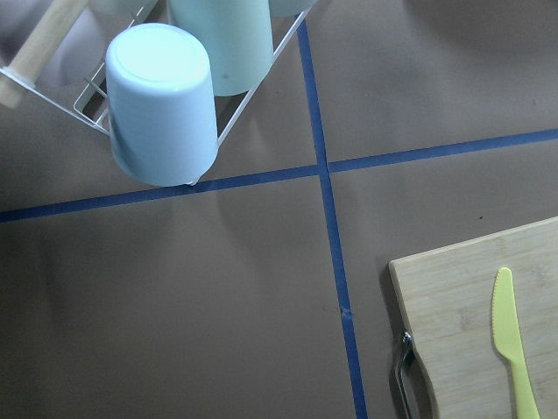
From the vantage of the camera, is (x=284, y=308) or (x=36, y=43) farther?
(x=284, y=308)

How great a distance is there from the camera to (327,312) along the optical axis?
369mm

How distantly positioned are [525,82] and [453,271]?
0.628 feet

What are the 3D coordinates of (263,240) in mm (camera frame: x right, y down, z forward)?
(-14, 29, 374)

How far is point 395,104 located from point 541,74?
14.1 cm

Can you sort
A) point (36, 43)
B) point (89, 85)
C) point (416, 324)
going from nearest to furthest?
point (36, 43), point (416, 324), point (89, 85)

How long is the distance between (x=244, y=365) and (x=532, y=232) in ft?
0.922

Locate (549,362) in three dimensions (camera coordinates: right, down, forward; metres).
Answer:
(0.235, 0.133, 0.351)

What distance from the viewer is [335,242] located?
0.373 meters

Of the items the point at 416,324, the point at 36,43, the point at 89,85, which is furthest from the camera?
the point at 89,85

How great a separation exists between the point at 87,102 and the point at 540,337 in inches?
18.07

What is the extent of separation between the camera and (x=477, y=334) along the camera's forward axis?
1.157 ft

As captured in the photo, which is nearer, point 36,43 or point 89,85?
point 36,43

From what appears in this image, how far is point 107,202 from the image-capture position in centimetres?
37.7

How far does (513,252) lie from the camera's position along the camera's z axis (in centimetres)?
35.7

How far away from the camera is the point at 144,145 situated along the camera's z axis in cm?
25.0

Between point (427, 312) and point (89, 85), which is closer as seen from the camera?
point (427, 312)

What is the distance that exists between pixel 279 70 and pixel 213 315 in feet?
0.771

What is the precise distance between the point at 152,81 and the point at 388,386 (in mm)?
316

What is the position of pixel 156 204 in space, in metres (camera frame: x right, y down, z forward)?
(-0.113, -0.004, 0.377)

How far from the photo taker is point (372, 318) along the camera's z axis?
0.368 m

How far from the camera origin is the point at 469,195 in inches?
14.75

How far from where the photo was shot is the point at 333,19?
0.387m
